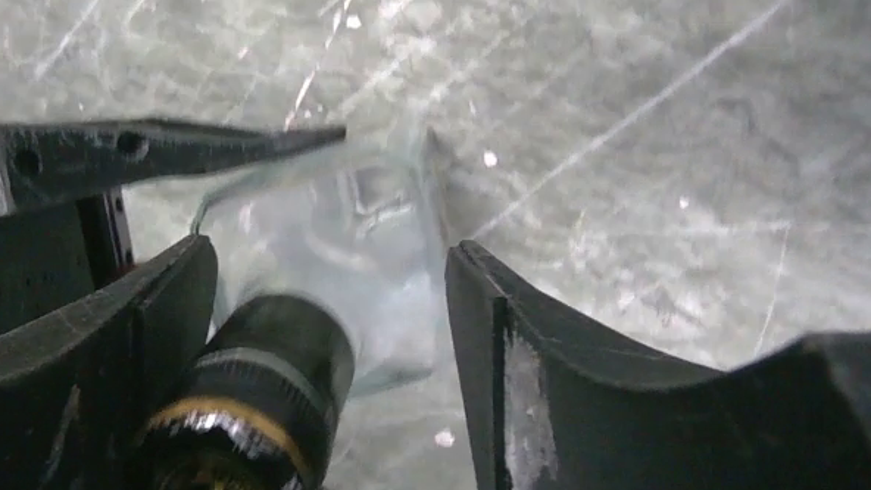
* **the bottle near [228, 459] lateral displacement (cm; positive means left):** 1.3
